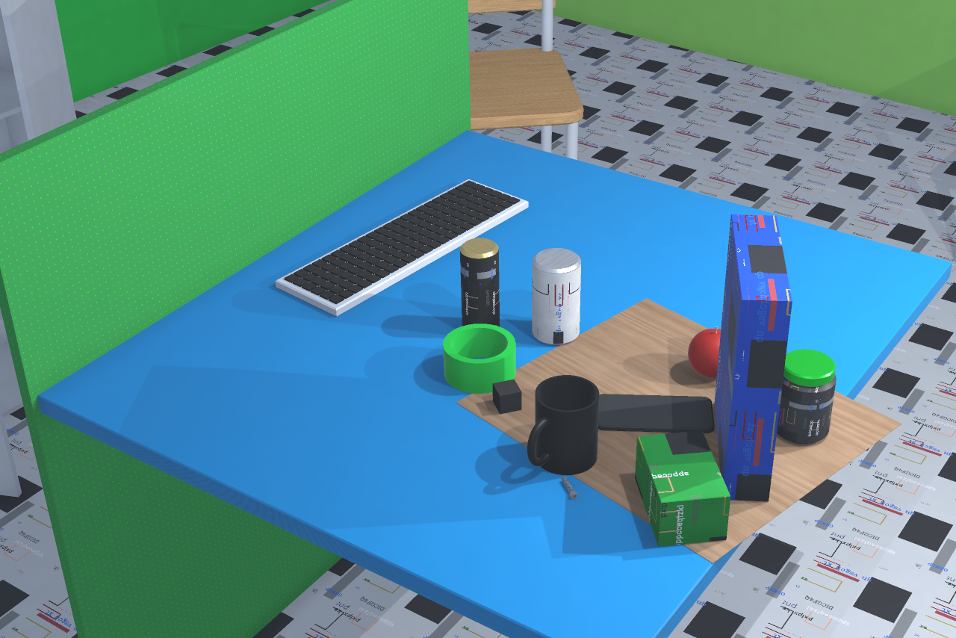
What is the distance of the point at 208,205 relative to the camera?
6.646 ft

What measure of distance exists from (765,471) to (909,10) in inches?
116.77

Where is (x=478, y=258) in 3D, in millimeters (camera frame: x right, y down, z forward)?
(1, -82, 1883)

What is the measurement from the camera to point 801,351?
172.5 centimetres

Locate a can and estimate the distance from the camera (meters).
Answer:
(479, 282), 1.903 meters

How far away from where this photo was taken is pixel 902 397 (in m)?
3.02

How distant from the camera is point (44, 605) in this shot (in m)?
2.52

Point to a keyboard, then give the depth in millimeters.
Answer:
(400, 246), 2145 millimeters

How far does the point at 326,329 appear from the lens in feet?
6.50

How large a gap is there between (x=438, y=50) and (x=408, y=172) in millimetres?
216

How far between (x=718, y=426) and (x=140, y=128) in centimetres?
85.6

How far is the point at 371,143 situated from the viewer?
2.31m

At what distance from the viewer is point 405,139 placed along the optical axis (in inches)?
94.16

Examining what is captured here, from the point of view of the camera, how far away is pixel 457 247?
2.17 meters

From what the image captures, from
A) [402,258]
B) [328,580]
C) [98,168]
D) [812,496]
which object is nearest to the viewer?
[98,168]

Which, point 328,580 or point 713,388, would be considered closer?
point 713,388

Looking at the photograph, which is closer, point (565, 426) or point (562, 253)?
point (565, 426)

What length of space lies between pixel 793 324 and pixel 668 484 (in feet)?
1.62

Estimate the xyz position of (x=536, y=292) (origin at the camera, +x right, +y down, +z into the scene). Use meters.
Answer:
(0.080, -0.036, 1.901)
